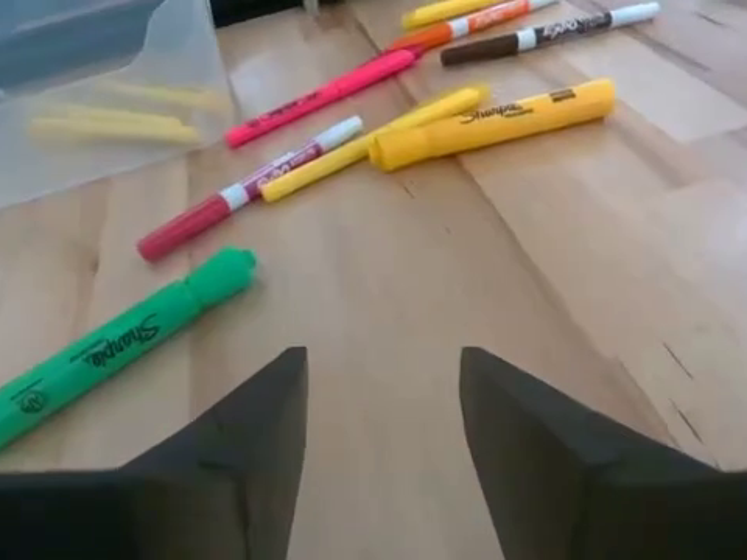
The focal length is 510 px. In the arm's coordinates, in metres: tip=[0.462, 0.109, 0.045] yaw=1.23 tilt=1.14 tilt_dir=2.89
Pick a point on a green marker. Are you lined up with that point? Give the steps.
Green marker: at (103, 350)
Spot straight below the gripper: (411, 476)
Gap right in the image ≈ -0.107 m
Gap up in the image ≈ 0.048 m
Image right, in the arm's axes = (cos(yaw), sin(yaw)) = (cos(1.23), sin(1.23)) = (0.334, 0.942)
Image up, in the arm's axes = (-sin(yaw), cos(yaw)) = (-0.942, 0.334)
Move = gap right · image right + gap up · image up = -0.107 · (0.334, 0.942) + 0.048 · (-0.942, 0.334) = (-0.081, -0.085) m
New position = tip + move = (0.462, 0.109) + (-0.081, -0.085) = (0.381, 0.024) m
Distance to move = √((-0.081)² + (-0.085)²) = 0.117 m
Lined up (within 0.02 m)? 0.117 ≥ 0.02, so no
